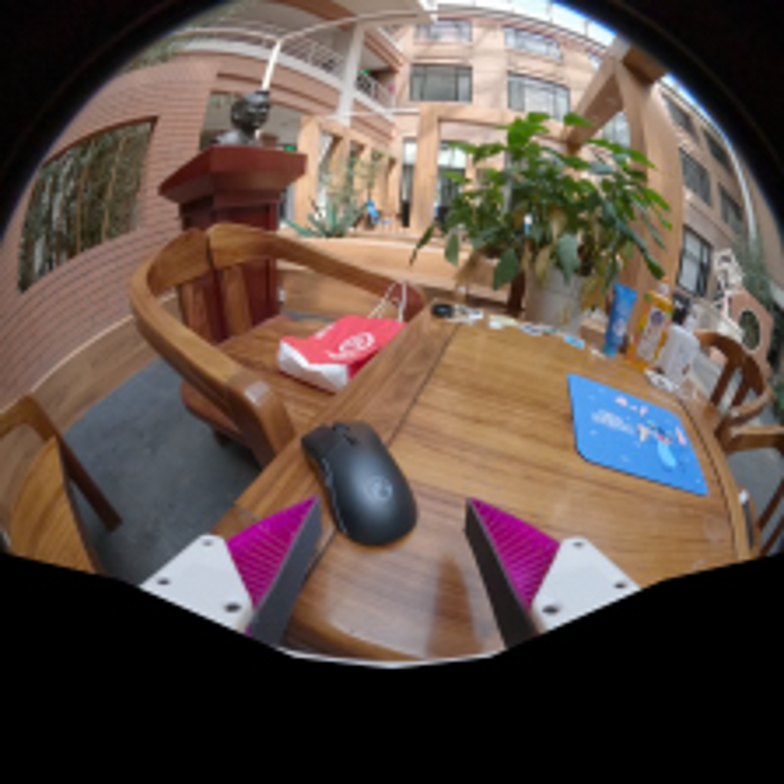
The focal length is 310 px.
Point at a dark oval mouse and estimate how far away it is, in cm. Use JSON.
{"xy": [372, 498], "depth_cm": 20.2}
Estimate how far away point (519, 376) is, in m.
0.419
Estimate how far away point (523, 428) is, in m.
0.320
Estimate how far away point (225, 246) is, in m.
0.739
